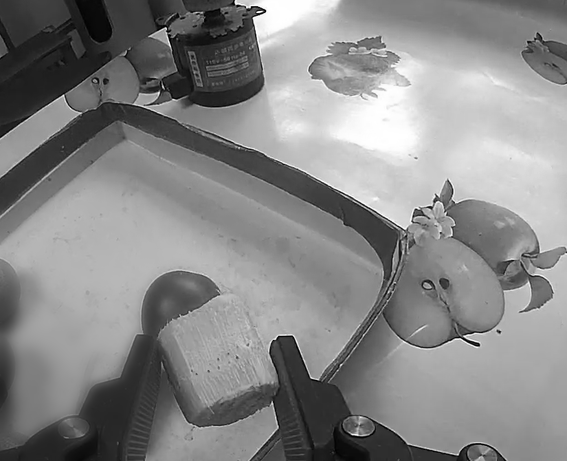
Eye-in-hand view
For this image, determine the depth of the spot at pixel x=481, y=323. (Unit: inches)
6.4 inches
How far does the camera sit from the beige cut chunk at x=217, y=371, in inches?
4.1 inches
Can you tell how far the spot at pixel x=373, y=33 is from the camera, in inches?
12.9 inches
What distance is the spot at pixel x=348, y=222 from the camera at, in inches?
6.9 inches
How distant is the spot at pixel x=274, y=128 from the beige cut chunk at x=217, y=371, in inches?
7.0 inches
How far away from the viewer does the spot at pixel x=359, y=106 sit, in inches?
10.3 inches
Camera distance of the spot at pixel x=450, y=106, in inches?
10.0 inches
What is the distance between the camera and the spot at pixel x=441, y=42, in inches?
12.3 inches
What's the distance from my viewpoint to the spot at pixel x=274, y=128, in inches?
10.0 inches
